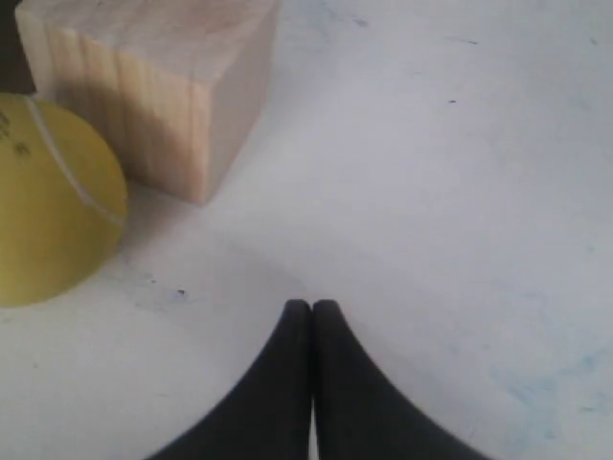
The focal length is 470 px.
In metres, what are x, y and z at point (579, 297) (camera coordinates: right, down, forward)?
(0.115, 0.037, 0.199)

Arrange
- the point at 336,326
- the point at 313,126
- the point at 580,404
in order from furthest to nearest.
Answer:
the point at 313,126 → the point at 580,404 → the point at 336,326

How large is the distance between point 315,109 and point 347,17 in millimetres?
91

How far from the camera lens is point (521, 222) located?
21.9 centimetres

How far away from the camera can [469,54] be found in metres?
0.298

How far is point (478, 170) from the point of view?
9.25 inches

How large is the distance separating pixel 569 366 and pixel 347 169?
0.388 feet

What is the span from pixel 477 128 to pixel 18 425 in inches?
9.28

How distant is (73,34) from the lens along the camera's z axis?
0.140 m

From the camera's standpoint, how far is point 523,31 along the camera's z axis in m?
0.328

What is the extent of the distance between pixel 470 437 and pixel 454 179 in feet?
0.380

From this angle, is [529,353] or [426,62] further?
[426,62]

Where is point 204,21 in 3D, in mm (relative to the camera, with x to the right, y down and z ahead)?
(-33, -61, 154)

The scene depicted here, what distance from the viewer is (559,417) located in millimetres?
165

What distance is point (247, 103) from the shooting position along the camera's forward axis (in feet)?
0.631

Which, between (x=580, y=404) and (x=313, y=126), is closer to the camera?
(x=580, y=404)

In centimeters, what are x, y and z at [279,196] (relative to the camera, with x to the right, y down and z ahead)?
(-1.1, -0.5, 20.3)

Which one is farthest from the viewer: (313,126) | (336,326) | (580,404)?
(313,126)

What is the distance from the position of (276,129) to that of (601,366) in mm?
166

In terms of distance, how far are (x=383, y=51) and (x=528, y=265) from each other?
0.150 m

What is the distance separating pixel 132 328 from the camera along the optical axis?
0.517 ft

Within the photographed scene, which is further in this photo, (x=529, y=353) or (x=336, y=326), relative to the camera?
(x=529, y=353)

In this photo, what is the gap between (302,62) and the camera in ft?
0.855
